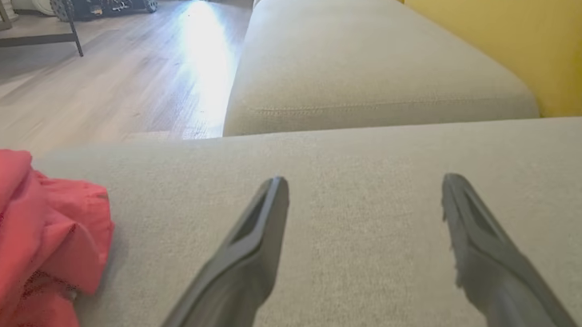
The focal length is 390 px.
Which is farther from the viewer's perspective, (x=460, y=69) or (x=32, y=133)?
(x=32, y=133)

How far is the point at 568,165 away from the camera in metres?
0.34

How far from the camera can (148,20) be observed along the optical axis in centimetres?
289.5

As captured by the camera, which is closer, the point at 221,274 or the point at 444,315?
the point at 221,274

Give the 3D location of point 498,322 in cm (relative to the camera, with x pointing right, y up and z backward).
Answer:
(3.8, -3.0, -6.8)

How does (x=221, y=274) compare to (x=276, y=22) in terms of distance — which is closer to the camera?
(x=221, y=274)

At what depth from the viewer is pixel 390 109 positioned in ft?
2.04

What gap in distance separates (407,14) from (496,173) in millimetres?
894

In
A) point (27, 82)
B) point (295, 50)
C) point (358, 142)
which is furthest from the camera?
point (27, 82)

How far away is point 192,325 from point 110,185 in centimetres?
35.6

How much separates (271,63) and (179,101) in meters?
0.90

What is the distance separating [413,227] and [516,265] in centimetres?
22.8

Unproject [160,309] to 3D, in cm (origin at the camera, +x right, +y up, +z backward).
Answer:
(-7.9, -8.9, -25.8)

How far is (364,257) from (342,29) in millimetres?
747

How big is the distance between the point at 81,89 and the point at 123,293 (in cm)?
167.1

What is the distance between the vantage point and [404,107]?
0.62 metres

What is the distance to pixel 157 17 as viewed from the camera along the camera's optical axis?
2.99 metres

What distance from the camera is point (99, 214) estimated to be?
0.30 metres

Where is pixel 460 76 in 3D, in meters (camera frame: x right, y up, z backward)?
(0.300, 0.156, -0.655)

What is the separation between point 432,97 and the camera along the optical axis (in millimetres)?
624

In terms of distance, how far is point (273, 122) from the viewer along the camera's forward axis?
62.6 centimetres

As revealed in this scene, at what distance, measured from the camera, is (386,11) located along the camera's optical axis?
3.637 feet

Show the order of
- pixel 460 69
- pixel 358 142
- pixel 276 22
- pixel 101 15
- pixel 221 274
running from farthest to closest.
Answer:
pixel 101 15 > pixel 276 22 > pixel 460 69 > pixel 358 142 > pixel 221 274
